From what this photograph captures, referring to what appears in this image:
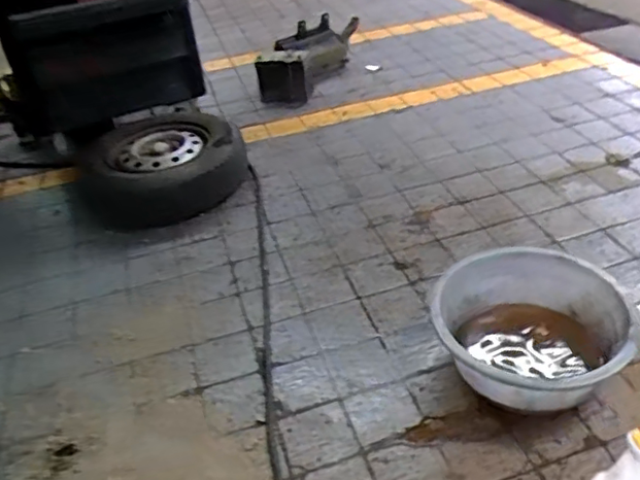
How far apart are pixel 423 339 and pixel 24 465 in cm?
95.6

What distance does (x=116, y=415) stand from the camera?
1.472 m

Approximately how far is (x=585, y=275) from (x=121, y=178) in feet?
4.789

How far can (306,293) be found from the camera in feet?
5.750

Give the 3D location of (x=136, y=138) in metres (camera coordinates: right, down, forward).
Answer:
(-0.678, -0.376, 2.298)

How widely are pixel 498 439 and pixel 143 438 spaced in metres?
0.780

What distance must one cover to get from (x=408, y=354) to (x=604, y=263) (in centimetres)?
66.3

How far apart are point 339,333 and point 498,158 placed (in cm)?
100.8

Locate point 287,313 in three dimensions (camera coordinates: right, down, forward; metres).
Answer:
(-0.090, 0.200, 1.700)

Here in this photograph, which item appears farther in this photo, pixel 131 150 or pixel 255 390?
pixel 131 150

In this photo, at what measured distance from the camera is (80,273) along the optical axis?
189.3 cm

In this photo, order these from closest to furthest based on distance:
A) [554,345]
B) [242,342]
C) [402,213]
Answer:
[554,345], [242,342], [402,213]

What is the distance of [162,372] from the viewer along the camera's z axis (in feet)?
5.143

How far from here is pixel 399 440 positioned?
1.337m

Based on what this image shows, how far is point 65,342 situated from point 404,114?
1.607 meters

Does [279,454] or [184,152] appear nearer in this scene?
[279,454]

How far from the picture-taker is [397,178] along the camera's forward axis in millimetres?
2197

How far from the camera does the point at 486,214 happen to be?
77.35 inches

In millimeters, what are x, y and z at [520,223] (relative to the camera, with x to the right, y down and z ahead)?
(622, -53, 1912)

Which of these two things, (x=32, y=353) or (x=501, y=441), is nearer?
(x=501, y=441)

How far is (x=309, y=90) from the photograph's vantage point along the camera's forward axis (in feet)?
9.196

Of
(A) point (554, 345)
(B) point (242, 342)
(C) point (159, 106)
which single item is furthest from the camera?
(C) point (159, 106)

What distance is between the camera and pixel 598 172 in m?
2.080
